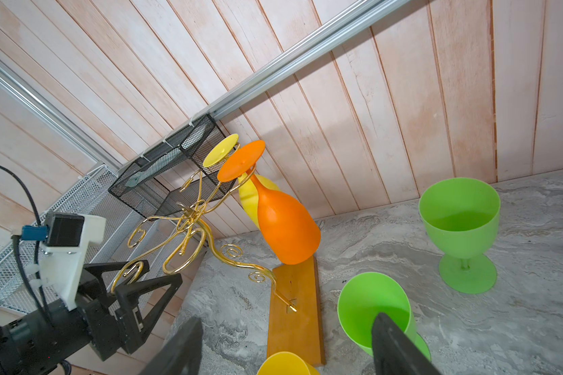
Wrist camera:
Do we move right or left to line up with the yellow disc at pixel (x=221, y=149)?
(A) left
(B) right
(A) left
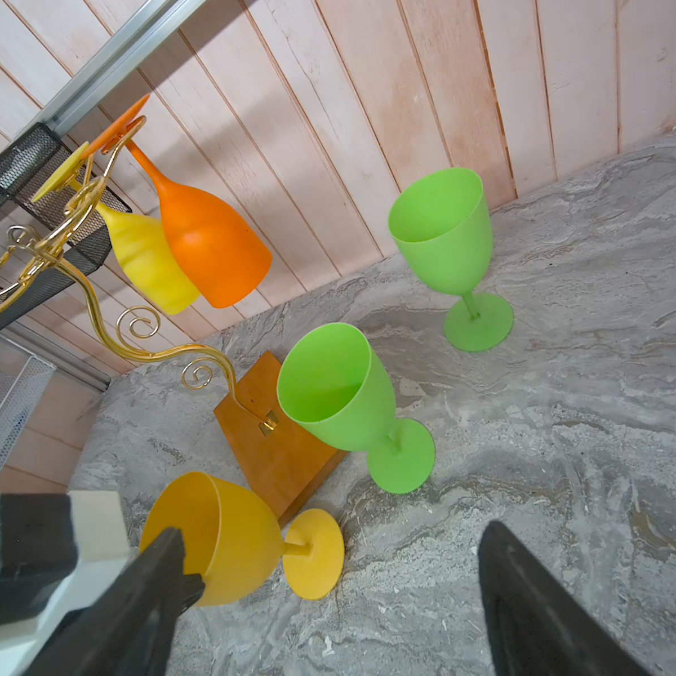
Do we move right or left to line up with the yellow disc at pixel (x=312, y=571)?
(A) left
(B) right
(A) left
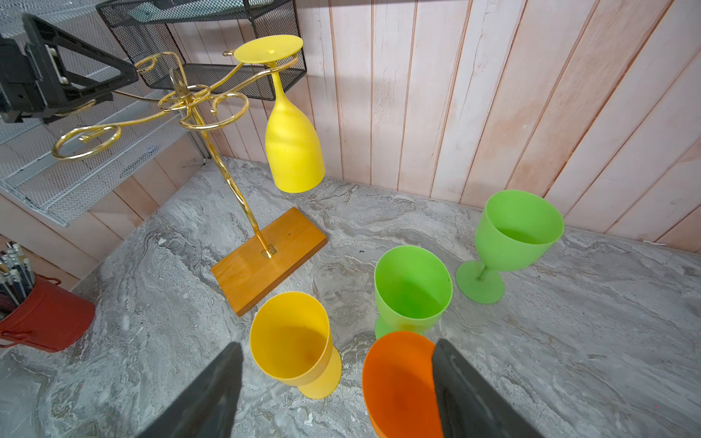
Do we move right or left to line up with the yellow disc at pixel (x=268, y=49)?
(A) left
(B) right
(A) left
